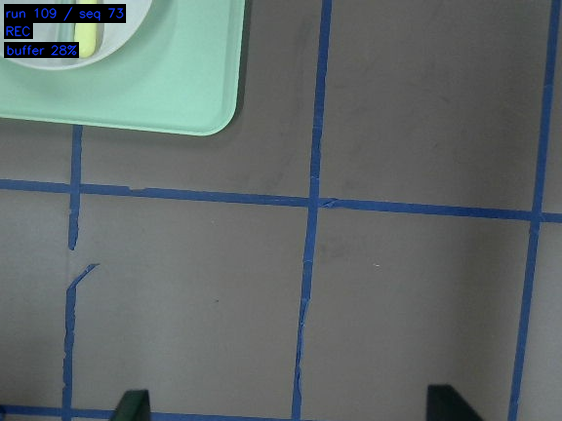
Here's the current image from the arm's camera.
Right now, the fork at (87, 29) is 16.5 inches from the gripper tips.
